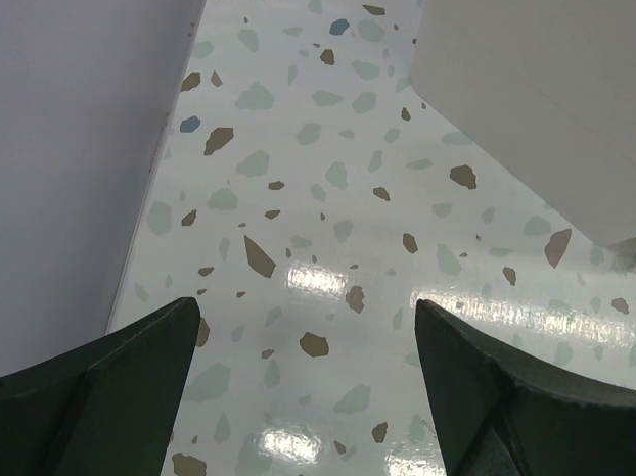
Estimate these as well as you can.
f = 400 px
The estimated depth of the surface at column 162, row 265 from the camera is 270 millimeters.
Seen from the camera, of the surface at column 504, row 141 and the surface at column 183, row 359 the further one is the surface at column 504, row 141.
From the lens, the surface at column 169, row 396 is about 121 millimeters away.
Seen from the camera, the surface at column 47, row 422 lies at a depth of 68 millimeters.
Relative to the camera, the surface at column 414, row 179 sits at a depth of 266 millimeters.
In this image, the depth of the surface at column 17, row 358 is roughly 242 millimeters.
